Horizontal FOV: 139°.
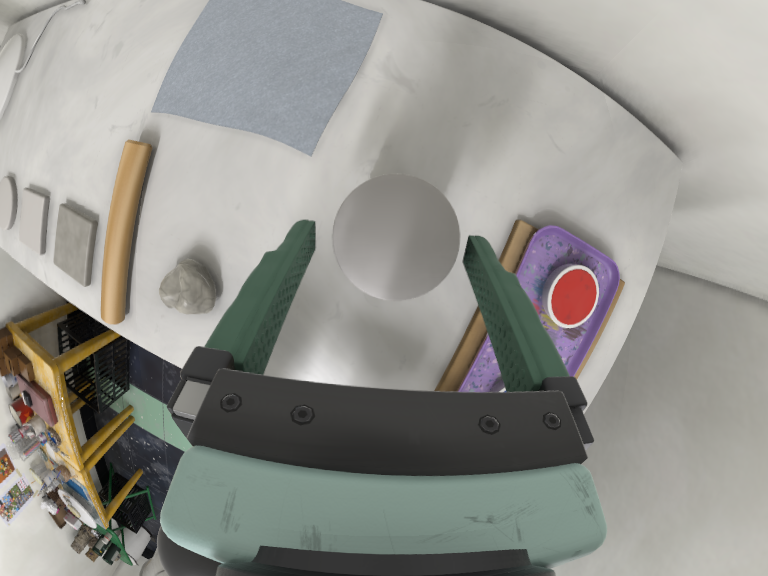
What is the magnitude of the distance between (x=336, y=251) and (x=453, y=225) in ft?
0.184

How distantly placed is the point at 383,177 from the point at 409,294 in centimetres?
5.6

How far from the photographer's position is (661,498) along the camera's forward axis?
49.5 cm

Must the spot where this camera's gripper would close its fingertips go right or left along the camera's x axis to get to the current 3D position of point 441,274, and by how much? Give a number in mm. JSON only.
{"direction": "right", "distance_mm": 24}

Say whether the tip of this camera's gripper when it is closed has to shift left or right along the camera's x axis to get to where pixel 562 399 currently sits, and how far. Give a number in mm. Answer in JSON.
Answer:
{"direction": "right", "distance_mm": 38}

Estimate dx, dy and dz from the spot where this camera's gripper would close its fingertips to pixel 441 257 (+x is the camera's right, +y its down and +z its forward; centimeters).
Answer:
(2.3, 1.1, -1.9)

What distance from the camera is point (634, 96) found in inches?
8.52

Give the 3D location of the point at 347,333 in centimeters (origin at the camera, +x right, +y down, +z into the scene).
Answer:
(-3.4, 4.2, 29.0)

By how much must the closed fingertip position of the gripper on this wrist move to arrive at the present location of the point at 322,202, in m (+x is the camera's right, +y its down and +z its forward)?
(-0.057, -0.049, 0.096)

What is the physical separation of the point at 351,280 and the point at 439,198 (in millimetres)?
56

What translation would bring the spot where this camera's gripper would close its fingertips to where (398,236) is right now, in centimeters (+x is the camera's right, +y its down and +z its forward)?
(0.3, 0.1, -2.2)

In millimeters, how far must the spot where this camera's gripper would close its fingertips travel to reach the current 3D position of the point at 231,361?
110

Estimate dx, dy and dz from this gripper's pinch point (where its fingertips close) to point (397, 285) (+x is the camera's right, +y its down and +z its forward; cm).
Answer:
(0.3, 2.4, -1.6)

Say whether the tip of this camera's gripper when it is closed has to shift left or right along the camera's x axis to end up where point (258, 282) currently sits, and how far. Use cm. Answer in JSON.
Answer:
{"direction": "left", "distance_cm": 4.9}

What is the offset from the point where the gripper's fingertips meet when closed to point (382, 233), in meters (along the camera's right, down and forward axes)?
(-0.005, 0.000, -0.022)

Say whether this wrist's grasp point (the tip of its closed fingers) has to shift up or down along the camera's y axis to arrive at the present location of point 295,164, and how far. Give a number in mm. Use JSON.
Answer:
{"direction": "up", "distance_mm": 82}

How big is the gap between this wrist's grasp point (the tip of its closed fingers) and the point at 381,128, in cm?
13.8

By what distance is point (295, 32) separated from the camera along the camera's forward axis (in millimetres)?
220

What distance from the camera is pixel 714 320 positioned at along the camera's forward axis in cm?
54.7

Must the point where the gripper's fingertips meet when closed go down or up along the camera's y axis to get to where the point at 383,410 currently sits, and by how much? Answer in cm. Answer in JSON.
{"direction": "down", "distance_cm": 4.9}
